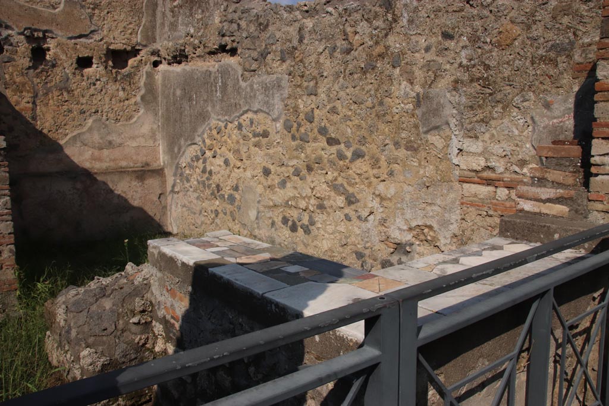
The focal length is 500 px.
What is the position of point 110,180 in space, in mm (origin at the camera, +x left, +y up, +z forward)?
(2513, 293, 6484)

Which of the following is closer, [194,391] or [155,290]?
[194,391]

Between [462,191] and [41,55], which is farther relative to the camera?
[41,55]

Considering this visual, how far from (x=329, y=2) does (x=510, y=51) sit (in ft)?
5.23

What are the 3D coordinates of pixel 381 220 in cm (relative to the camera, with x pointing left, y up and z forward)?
(-59, -14, 385)

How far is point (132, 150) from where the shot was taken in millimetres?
6684

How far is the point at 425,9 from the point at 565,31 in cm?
94

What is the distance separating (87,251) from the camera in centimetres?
602

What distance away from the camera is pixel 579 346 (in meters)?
2.43

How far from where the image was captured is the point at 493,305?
4.97 ft

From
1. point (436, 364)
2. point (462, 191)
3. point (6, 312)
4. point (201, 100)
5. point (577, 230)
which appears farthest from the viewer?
point (201, 100)

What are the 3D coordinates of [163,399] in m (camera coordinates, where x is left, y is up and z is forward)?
(0.98, -1.36, 3.46)

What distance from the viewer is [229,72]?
5.23 m

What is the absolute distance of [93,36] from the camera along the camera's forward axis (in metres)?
6.30

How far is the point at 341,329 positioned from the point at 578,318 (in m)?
0.99

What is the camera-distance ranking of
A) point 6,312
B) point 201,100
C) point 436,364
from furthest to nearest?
point 201,100 → point 6,312 → point 436,364

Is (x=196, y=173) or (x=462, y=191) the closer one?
(x=462, y=191)

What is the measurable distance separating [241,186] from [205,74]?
143cm

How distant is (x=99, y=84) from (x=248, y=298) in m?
5.00

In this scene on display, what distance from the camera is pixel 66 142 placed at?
6.22 meters

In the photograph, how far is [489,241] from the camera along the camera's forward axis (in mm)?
3242

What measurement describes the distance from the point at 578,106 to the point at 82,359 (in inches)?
142

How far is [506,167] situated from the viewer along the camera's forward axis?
331cm
